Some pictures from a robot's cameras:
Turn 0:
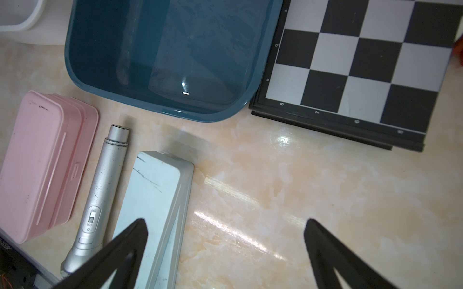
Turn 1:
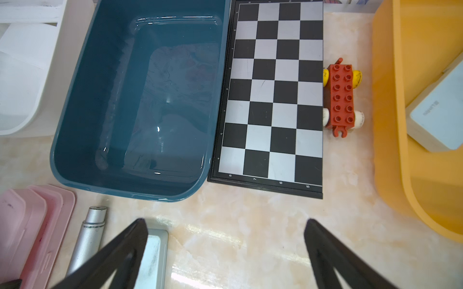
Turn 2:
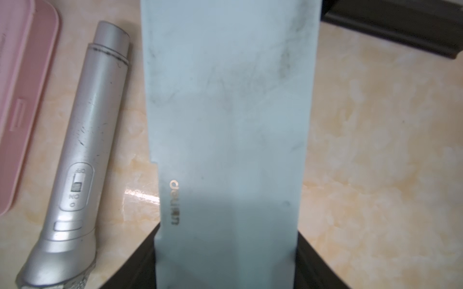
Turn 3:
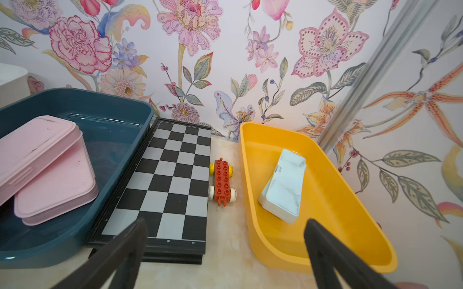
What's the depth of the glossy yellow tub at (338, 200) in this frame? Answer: 38 cm
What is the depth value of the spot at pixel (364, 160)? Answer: 43 cm
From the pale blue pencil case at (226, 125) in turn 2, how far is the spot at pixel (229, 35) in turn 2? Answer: 3 cm
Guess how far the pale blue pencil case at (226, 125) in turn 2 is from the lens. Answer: 6 cm
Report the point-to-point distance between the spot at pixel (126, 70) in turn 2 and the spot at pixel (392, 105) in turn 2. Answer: 28 cm
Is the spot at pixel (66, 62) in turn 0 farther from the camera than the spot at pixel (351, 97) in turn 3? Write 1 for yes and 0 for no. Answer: 0
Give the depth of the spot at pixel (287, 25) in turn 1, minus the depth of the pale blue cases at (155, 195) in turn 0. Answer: 8 cm
